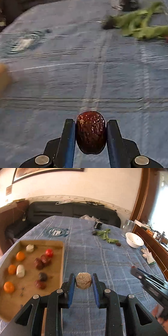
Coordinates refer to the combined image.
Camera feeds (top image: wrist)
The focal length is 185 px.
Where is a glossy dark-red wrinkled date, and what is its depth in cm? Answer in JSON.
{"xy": [91, 136], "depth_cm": 11.2}
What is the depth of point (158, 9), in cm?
45.3
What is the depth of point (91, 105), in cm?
25.2
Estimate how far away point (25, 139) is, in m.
0.227
